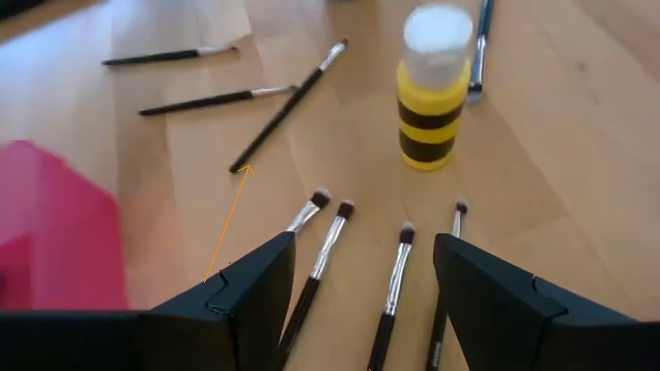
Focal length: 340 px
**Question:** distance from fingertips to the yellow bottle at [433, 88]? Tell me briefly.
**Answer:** Straight-line range from the fingertips to the yellow bottle at [433, 88]: 81 millimetres.

